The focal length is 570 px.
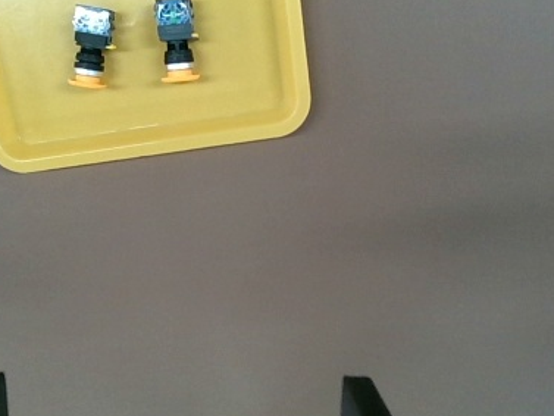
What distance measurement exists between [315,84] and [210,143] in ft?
0.397

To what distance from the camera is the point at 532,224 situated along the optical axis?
24.87 inches

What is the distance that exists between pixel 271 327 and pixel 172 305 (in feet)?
0.374

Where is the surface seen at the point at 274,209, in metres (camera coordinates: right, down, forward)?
(-0.004, 0.001, 0.613)

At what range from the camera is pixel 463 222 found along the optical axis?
0.627 metres

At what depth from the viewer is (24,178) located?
1.934ft

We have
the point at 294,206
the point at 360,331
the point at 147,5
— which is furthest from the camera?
the point at 360,331

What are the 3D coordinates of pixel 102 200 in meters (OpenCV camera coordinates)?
(-0.189, -0.008, 0.601)

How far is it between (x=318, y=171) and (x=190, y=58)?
177 mm

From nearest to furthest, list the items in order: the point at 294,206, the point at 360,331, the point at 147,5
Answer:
the point at 147,5
the point at 294,206
the point at 360,331

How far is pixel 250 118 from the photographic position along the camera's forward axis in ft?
1.902

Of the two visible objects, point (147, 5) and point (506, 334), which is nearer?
point (147, 5)

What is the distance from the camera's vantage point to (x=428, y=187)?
2.014 ft

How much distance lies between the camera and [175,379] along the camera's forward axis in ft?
2.187

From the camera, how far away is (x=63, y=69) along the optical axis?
0.561 meters

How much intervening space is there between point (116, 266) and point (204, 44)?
0.855 ft

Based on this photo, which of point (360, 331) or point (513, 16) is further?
point (360, 331)

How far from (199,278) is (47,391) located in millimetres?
237

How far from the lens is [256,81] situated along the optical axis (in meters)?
0.577

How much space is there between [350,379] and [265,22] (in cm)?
47.0

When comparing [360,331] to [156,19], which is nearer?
[156,19]

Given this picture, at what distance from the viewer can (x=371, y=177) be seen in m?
0.608

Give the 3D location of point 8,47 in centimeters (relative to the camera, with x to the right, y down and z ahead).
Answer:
(-27.5, -16.4, 55.0)
